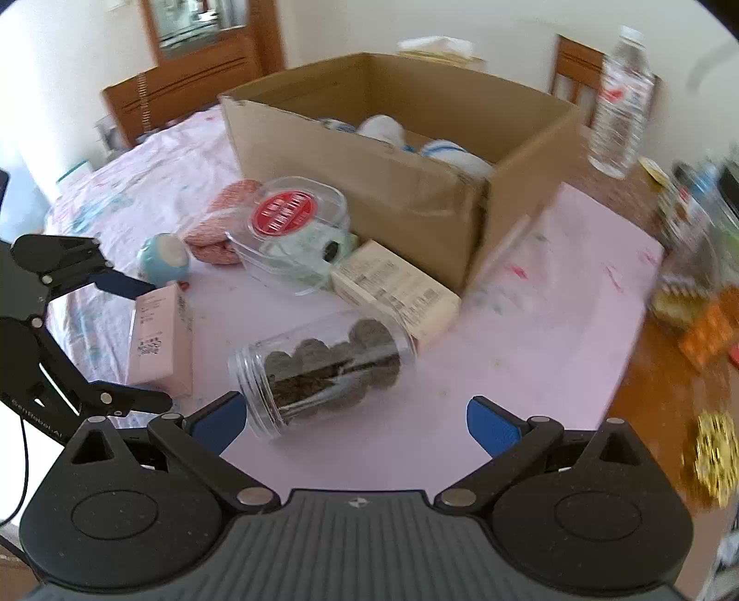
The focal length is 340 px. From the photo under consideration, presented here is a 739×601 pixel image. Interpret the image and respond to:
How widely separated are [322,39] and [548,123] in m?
1.92

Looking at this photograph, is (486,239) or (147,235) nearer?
(486,239)

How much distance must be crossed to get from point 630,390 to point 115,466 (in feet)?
0.91

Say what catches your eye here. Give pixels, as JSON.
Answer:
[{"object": "water bottle", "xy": [619, 102]}, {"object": "gold ornament", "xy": [716, 453]}]

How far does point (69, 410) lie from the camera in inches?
4.81

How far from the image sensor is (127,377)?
181mm

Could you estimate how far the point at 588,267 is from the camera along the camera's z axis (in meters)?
0.25

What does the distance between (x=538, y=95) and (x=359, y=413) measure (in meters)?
0.33

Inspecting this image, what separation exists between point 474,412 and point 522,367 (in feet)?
0.33

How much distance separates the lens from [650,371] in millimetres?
189

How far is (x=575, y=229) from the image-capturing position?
0.913 ft

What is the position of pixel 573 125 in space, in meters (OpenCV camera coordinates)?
(0.184, -0.163, 0.216)

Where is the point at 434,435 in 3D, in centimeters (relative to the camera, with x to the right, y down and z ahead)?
(4.3, 6.6, 18.2)

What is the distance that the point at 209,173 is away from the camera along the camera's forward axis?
37.9 cm

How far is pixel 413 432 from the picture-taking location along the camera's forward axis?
0.604ft

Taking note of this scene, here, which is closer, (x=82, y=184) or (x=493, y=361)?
(x=493, y=361)

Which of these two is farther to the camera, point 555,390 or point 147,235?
point 147,235

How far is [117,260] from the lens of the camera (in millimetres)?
297
